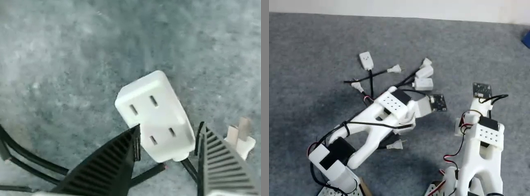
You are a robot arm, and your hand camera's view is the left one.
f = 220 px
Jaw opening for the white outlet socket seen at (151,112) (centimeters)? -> Around 2.6 centimeters across.
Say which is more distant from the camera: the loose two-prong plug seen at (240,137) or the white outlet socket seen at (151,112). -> That would be the loose two-prong plug.
